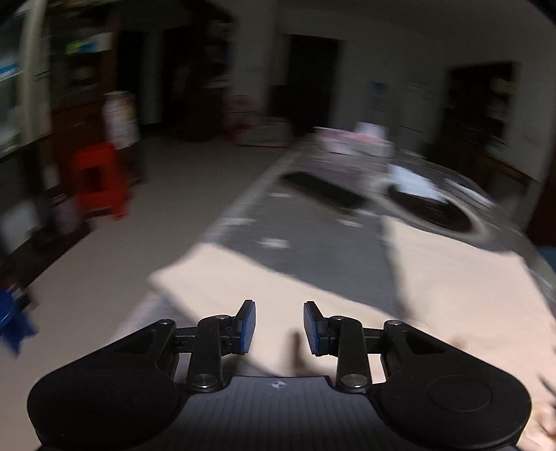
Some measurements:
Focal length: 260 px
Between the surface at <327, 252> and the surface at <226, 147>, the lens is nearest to the surface at <327, 252>.
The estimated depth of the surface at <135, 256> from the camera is one hundred twenty-seven centimetres.
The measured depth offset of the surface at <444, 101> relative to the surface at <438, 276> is three hundred thirty centimetres.
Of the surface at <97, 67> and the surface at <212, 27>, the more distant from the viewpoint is the surface at <212, 27>.
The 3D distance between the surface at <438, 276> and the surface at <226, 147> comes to three hundred thirty-seven centimetres.
